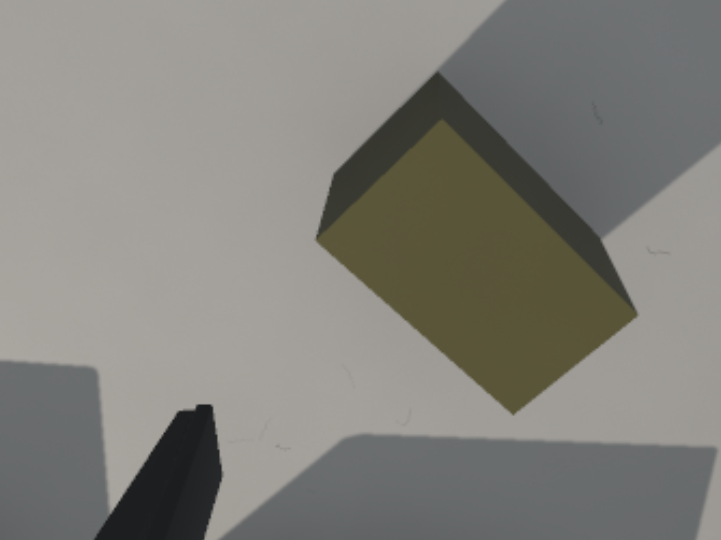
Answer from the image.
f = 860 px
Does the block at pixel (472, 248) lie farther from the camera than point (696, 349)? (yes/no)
no
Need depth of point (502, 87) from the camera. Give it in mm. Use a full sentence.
Point (502, 87) lies at roughly 187 mm from the camera.
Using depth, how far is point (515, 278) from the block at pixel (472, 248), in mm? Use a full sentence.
The estimated distance from the block at pixel (472, 248) to point (515, 278) is 10 mm.
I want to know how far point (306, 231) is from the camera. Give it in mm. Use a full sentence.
The camera is separated from point (306, 231) by 204 mm.
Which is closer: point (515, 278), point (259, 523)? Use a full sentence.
Between point (515, 278) and point (259, 523), the one more in the foreground is point (515, 278).
